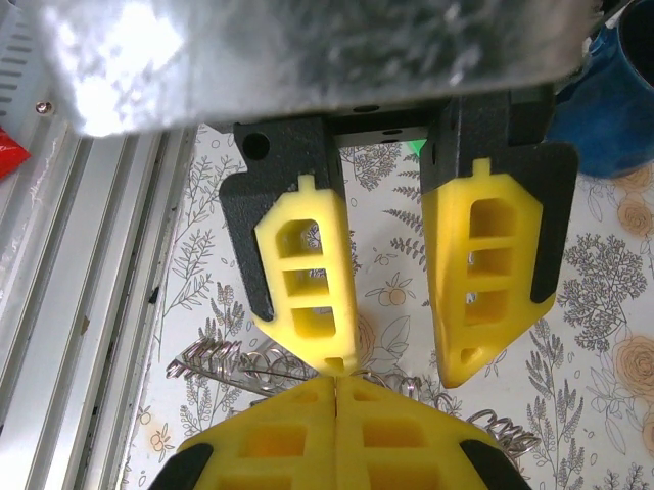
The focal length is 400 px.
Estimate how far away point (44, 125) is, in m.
0.27
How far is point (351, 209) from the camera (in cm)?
26.9
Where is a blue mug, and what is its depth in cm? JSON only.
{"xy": [605, 107], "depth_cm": 24.2}
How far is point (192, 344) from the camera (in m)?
0.23
